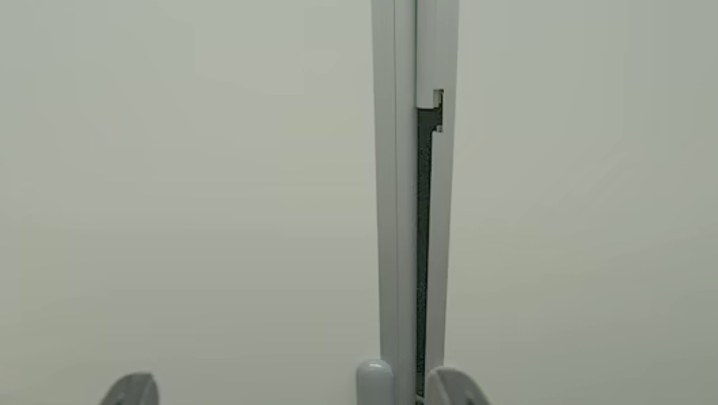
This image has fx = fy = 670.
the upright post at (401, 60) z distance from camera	23.3 inches
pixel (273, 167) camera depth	25.1 inches
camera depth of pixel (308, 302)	26.4 inches
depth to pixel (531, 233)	23.7 inches
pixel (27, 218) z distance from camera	28.2 inches
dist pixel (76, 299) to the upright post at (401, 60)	17.5 inches
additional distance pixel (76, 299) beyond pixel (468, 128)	5.7 inches
